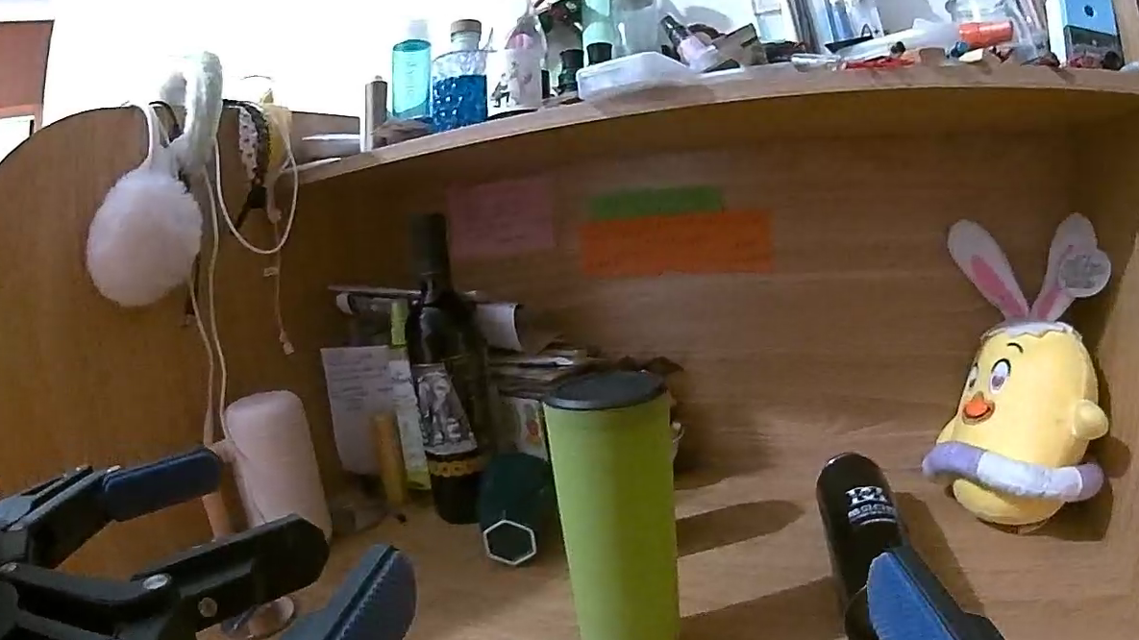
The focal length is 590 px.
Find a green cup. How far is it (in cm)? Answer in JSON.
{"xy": [609, 421], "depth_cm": 28.2}
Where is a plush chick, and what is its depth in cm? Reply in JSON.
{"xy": [1031, 408], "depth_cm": 39.0}
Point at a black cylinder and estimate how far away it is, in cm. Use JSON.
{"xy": [854, 500], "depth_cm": 41.2}
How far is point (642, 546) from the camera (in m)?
0.306
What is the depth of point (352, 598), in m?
0.090
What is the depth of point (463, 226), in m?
0.685
